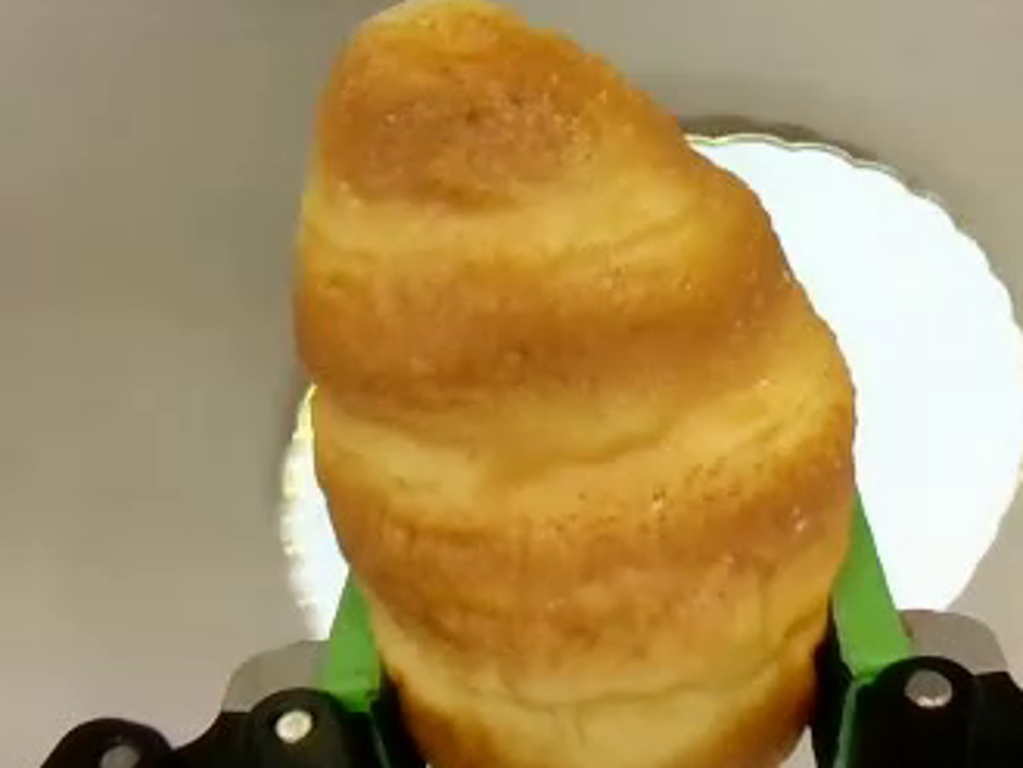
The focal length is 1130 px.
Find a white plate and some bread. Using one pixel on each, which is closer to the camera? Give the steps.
White plate: at (906, 287), depth: about 30.1 cm
Bread: at (586, 393), depth: about 9.5 cm
Comparison: 9.5 < 30.1
Answer: bread
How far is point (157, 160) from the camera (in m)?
0.264
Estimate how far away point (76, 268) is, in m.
0.272
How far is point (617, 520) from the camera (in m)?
0.097
